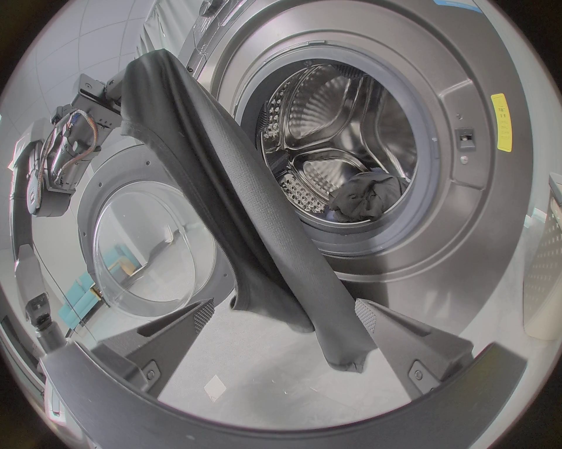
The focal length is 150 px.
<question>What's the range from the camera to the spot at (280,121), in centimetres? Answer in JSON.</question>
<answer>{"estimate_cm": 45.4}</answer>
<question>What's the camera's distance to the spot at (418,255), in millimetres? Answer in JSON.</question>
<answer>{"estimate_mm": 173}</answer>
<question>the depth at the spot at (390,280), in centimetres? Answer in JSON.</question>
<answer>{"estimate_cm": 22.4}</answer>
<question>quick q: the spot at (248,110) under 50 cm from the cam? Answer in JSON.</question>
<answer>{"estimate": true}</answer>
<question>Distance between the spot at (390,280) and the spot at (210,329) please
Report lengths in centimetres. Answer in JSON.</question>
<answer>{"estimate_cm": 75.5}</answer>
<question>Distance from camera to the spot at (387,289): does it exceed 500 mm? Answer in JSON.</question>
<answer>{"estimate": false}</answer>
